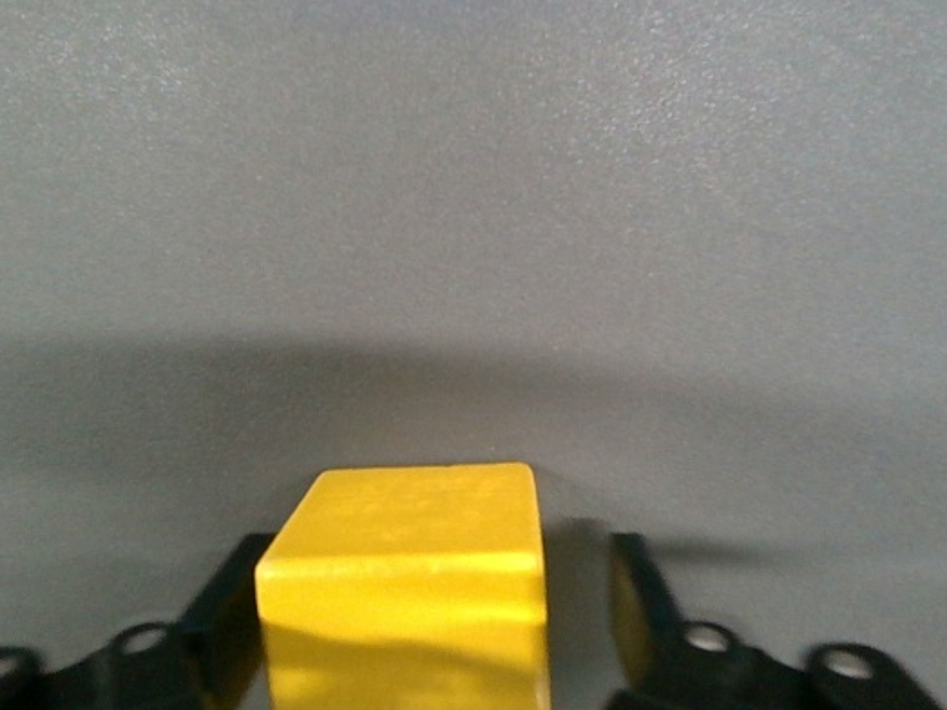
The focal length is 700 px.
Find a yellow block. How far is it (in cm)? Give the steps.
Location: (404, 600)
Edges: (262, 618), (544, 607)
Size in pixels = sqrt((544 - 262)^2 + (618 - 607)^2) = 282 px
Real size ≈ 4.7 cm
Depth = focal length * real size / size in pixels = 700 * 4.7 / 282 = 11.7 cm
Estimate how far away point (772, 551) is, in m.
0.17
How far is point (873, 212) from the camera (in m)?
0.16
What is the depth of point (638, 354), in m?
0.16
